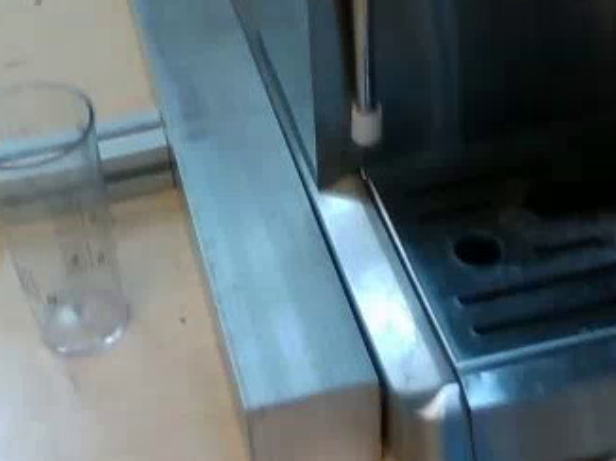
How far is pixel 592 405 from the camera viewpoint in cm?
41.7

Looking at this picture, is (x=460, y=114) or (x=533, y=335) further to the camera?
(x=460, y=114)

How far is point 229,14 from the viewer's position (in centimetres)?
59.7

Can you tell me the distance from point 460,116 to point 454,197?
3.6 cm

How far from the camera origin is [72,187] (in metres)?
0.437

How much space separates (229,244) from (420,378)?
0.345 feet

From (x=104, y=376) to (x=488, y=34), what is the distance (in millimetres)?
215

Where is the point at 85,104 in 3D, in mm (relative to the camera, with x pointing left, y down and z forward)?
(87, -49, 444)

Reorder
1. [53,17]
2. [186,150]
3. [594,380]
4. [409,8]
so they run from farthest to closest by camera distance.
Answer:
1. [53,17]
2. [186,150]
3. [409,8]
4. [594,380]

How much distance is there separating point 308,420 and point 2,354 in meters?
0.159

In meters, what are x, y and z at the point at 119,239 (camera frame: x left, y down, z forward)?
(0.091, 0.004, 0.552)

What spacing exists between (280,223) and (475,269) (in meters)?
0.085

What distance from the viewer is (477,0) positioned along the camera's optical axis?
0.448m

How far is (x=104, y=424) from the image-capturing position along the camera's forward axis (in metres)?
0.473

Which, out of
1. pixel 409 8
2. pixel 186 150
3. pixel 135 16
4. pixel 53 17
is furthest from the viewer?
pixel 53 17

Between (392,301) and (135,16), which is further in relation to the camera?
(135,16)

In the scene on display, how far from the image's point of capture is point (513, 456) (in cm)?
42.0

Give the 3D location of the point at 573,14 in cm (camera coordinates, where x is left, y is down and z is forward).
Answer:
(-10.6, -8.7, 46.6)

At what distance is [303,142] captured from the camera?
505 mm

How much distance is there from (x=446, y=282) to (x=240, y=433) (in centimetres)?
10.4

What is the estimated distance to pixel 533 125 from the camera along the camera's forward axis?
0.500 metres

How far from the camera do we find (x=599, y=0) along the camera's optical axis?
0.465 metres

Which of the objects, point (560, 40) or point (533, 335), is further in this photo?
point (560, 40)
